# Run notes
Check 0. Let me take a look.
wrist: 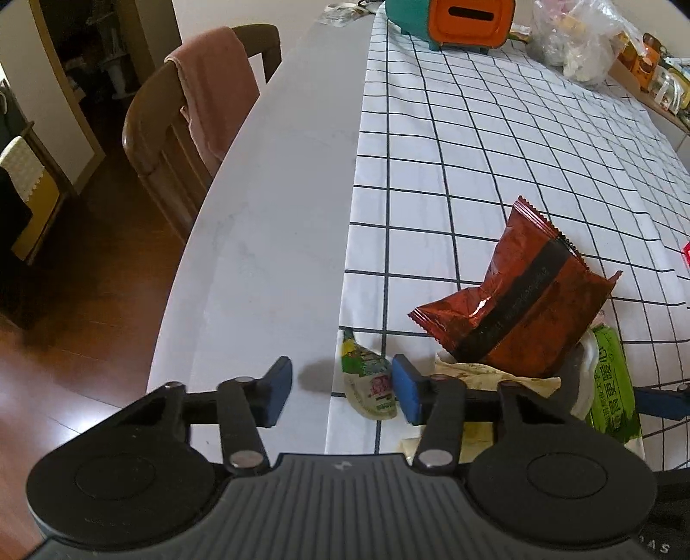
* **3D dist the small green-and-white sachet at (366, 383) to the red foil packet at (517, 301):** 0.08 m
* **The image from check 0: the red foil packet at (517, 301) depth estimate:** 0.14 m
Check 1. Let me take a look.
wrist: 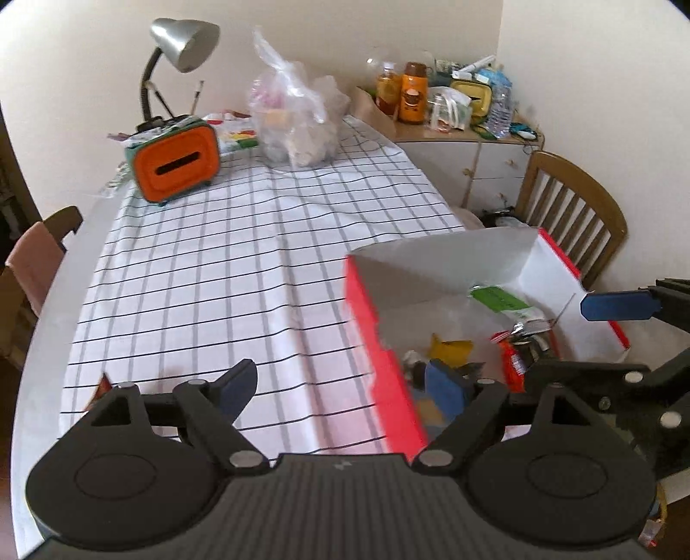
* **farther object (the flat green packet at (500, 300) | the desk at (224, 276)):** the desk
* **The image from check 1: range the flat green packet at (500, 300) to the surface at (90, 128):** 1.21 m
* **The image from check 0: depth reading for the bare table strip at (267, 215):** 0.23 m
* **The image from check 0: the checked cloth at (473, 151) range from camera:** 0.27 m
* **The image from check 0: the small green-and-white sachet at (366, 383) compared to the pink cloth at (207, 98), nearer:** the small green-and-white sachet
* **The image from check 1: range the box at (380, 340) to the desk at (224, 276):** 0.29 m
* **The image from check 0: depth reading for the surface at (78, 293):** 1.04 m
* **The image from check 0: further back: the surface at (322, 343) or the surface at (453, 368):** the surface at (322, 343)
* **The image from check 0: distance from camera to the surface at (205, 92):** 0.43 m
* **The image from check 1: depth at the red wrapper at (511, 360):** 0.33 m
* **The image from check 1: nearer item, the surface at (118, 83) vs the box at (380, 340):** the box at (380, 340)
